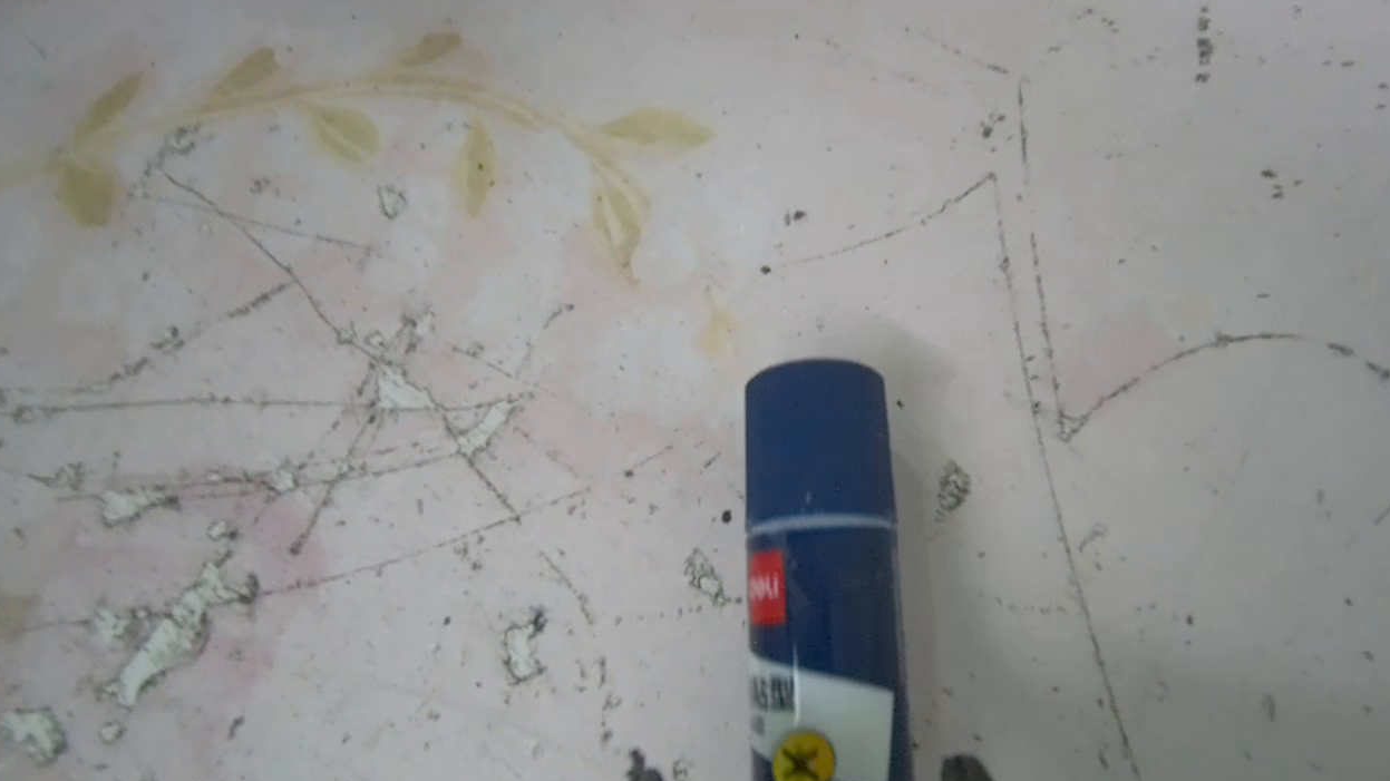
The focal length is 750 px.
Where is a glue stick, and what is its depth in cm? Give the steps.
Pixel: (818, 648)
Edges: (749, 719), (907, 706)
Size in the image = sqrt((907 - 749)^2 + (719 - 706)^2) = 159 px
Real size: about 2.4 cm
Depth = focal length * real size / size in the image = 750 * 2.4 / 159 = 11.3 cm
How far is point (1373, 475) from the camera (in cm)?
13.2
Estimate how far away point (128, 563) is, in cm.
16.7
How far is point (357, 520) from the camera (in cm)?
16.2
